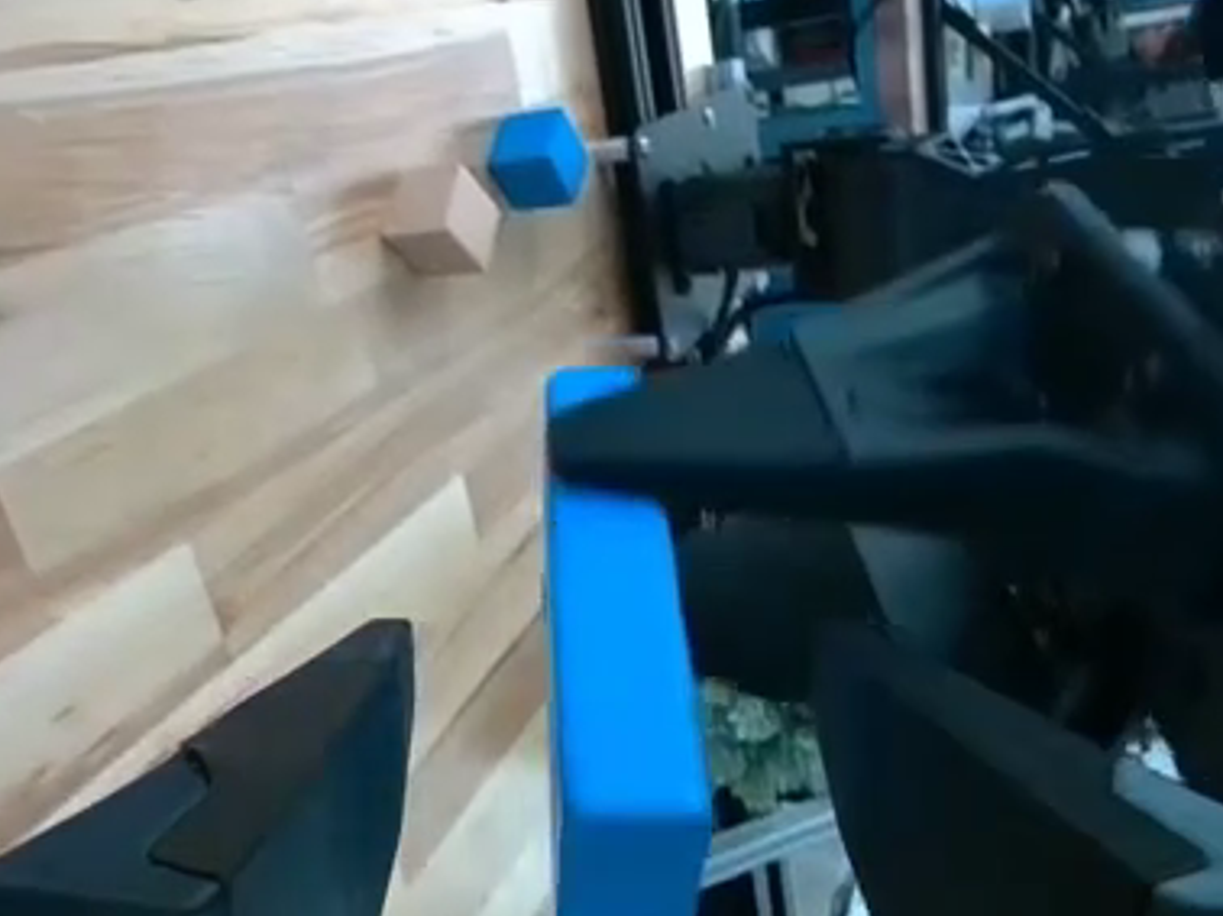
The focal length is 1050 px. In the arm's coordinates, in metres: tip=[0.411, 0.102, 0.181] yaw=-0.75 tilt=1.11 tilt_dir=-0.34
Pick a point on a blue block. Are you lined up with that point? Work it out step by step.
Blue block: pixel (629, 720)
Where the gripper would land if lowered vertically: (629, 674)
Offset right in the picture ≈ -0.002 m
Offset up in the picture ≈ -0.004 m
Picture right, in the arm's axes = (cos(yaw), sin(yaw)) = (cos(-0.75), sin(-0.75)) = (0.732, -0.682)
Picture up, in the arm's axes = (-sin(yaw), cos(yaw)) = (0.682, 0.732)
Move = offset right × picture right + offset up × picture up = -0.002 × (0.732, -0.682) + (-0.004) × (0.682, 0.732) = (-0.004, -0.002) m
Goal = tip + move = (0.411, 0.102) + (-0.004, -0.002) = (0.407, 0.100) m
Distance to move = √((-0.004)² + (-0.002)²) = 0.004 m
Lined up (within 0.02 m)? 0.004 < 0.02, so yes
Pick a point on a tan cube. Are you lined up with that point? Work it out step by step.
Tan cube: pixel (441, 212)
Where the gripper would land if lowered vertically: (629, 674)
Offset right in the picture ≈ 0.210 m, after correcting for the viewing angle (in raw pixels, the point is left of the landing spot)
Offset up in the picture ≈ 0.125 m
Picture right, in the arm's axes = (cos(yaw), sin(yaw)) = (cos(-0.75), sin(-0.75)) = (0.732, -0.682)
Picture up, in the arm's axes = (-sin(yaw), cos(yaw)) = (0.682, 0.732)
Move = offset right × picture right + offset up × picture up = 0.210 × (0.732, -0.682) + 0.125 × (0.682, 0.732) = (0.239, -0.052) m
Goal = tip + move = (0.411, 0.102) + (0.239, -0.052) = (0.650, 0.050) m
Distance to move = √(0.239² + (-0.052)²) = 0.245 m
Lined up (within 0.02 m)? 0.245 ≥ 0.02, so no
